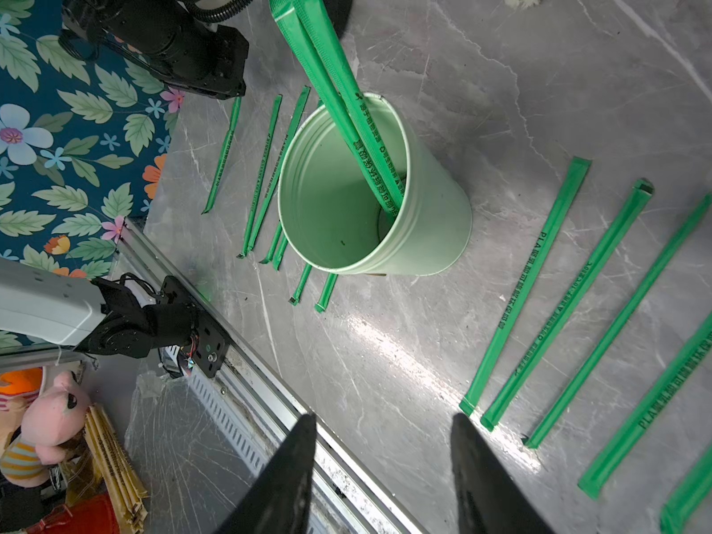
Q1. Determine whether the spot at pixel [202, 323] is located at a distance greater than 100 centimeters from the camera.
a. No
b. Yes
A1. a. No

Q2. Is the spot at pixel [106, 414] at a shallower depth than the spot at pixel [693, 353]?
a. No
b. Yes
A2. a. No

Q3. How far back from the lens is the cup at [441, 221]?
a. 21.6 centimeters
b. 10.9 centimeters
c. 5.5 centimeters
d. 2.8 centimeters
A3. a. 21.6 centimeters

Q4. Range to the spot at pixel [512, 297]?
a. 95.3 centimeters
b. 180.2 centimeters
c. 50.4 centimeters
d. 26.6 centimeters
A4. d. 26.6 centimeters

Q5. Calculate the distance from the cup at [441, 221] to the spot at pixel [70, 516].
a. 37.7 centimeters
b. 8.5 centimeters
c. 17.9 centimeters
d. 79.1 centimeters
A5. d. 79.1 centimeters

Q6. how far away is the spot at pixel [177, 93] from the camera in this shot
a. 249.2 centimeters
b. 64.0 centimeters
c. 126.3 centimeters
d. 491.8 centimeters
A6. b. 64.0 centimeters

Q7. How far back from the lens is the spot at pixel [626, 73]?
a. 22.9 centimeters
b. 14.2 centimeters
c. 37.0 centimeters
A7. a. 22.9 centimeters

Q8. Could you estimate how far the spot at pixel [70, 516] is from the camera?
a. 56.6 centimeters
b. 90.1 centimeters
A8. a. 56.6 centimeters

